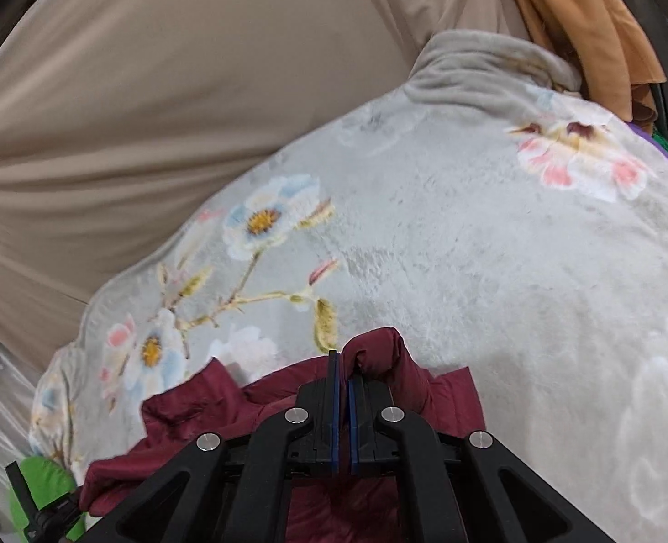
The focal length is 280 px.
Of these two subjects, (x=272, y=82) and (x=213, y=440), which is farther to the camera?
(x=272, y=82)

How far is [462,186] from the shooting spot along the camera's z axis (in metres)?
0.279

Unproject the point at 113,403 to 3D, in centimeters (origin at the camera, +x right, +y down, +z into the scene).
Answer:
(-46.4, 26.0, 40.4)

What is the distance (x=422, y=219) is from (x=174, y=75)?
42.3 cm

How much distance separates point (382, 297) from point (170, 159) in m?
0.425

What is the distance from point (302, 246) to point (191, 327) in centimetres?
21.3

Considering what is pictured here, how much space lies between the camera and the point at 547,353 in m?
0.151

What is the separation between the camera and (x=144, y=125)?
338mm

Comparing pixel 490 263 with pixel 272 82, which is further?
pixel 272 82

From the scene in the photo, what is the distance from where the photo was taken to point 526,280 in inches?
7.50

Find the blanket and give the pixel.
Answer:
(502, 279)

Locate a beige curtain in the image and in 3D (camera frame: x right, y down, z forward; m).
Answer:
[136,97], at (-0.309, -0.281, 0.298)

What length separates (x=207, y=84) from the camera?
13.52 inches

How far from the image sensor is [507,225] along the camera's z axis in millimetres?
227

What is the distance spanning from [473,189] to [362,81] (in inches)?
12.92

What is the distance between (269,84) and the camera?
0.388 meters

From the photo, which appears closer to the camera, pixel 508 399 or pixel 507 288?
pixel 508 399

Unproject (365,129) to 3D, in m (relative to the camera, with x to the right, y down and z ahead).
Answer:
(0.050, -0.231, 0.415)

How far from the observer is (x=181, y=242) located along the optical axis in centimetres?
52.5
